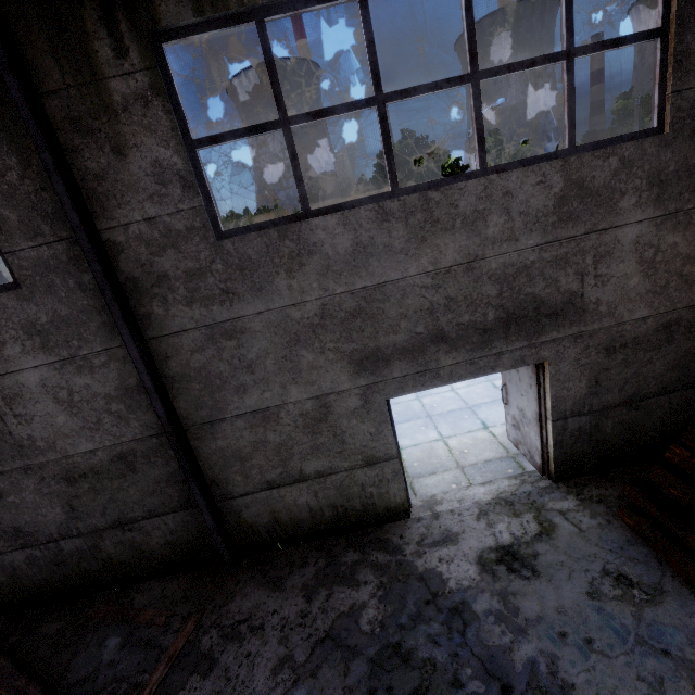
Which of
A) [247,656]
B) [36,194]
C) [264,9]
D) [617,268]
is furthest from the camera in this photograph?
[617,268]

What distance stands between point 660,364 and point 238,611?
7059mm

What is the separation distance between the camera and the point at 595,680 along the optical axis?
3.38 meters

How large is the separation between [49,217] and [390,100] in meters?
4.11

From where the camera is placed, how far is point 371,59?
3795mm

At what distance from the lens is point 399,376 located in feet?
16.1

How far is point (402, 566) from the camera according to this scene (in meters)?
4.93

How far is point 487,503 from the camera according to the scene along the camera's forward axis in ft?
18.4

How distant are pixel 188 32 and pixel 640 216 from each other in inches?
225

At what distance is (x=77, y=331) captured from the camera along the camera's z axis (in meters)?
4.39

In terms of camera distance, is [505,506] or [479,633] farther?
[505,506]

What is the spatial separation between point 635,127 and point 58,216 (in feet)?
123

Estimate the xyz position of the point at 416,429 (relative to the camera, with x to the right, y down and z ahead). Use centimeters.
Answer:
(162, 192, 815)

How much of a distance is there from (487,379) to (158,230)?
8.53 metres

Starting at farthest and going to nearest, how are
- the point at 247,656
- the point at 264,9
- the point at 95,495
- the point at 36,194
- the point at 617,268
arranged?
1. the point at 95,495
2. the point at 617,268
3. the point at 247,656
4. the point at 36,194
5. the point at 264,9

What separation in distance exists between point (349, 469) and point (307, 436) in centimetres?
86

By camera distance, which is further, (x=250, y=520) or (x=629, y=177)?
(x=250, y=520)

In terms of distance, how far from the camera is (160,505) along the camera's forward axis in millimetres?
5258

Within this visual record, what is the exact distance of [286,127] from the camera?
393 centimetres

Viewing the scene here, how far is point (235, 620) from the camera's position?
4.74 m

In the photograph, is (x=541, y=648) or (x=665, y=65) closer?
(x=541, y=648)

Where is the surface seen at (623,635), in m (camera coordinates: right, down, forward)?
(2.90, 3.03, 3.65)

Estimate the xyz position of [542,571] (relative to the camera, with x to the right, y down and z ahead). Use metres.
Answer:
(2.49, 2.86, 4.43)
